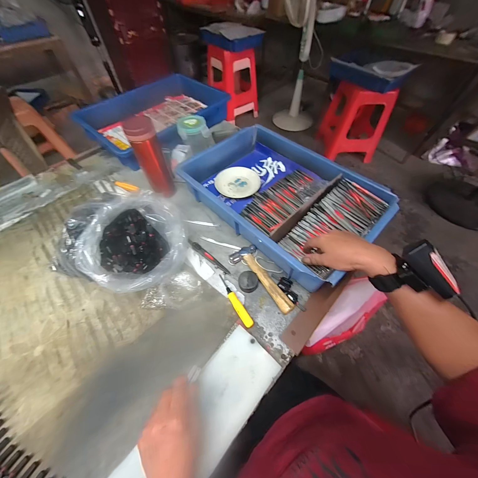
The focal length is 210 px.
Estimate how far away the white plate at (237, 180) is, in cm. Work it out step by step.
Edge pixels: (214, 182), (261, 182)
True size across the view: about 12.7 cm
Size in pixels = 261 - 214 = 47 px
Depth = focal length * true size / size in pixels = 210 * 12.7 / 47 = 56.7 cm
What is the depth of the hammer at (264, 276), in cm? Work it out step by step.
Edge pixels: (240, 248), (285, 314)
True size across the view: about 15.8 cm
Size in pixels = sqrt((285 - 240)^2 + (314 - 248)^2) = 80 px
Depth = focal length * true size / size in pixels = 210 * 15.8 / 80 = 41.5 cm
